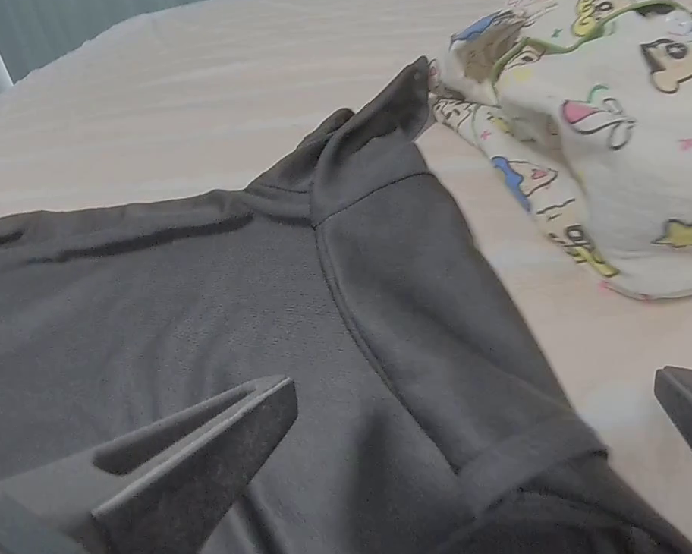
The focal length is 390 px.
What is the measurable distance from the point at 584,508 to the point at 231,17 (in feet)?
2.991

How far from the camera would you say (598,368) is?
0.416 feet

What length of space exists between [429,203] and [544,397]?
0.100 metres

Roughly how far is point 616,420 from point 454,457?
5.7 centimetres

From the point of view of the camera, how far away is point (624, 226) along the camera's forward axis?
11.7 centimetres

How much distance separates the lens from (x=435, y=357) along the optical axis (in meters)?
0.140

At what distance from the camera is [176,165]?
30.4cm

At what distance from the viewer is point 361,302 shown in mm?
163

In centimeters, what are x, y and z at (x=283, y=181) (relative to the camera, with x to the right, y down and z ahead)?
(-3.7, -5.2, 22.4)

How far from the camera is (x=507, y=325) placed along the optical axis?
14.3cm

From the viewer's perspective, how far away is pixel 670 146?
0.097 meters

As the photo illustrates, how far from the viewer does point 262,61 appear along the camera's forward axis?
0.441m

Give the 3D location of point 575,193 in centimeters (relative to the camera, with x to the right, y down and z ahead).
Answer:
(10.2, -3.5, 15.3)

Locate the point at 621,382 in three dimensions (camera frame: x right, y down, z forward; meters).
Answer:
(0.096, 0.043, 0.121)

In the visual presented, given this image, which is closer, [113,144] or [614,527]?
[614,527]

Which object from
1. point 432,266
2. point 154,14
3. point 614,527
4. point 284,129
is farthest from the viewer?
point 154,14

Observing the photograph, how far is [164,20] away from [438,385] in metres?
1.168

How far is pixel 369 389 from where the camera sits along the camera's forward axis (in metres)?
0.147

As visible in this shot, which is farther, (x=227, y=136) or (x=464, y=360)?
(x=227, y=136)

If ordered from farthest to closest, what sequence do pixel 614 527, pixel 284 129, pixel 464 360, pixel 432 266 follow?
pixel 284 129 → pixel 432 266 → pixel 464 360 → pixel 614 527

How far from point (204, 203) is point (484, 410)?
19.1 centimetres

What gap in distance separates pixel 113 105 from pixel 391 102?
0.408 m

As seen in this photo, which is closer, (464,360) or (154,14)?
(464,360)
